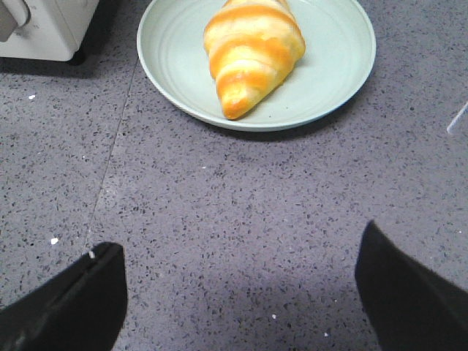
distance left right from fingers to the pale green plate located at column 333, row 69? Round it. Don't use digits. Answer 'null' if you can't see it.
Right eight centimetres.
